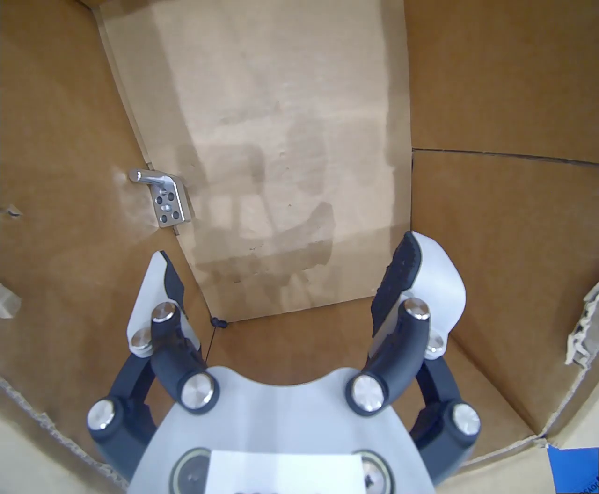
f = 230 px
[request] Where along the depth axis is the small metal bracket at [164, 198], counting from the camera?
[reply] 17.5 cm
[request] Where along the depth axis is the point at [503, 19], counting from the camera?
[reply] 8.5 cm
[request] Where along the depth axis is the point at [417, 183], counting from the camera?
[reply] 19.0 cm
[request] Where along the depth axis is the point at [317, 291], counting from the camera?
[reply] 23.5 cm
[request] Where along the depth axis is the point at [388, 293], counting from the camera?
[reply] 9.1 cm
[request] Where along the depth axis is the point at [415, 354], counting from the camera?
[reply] 6.5 cm
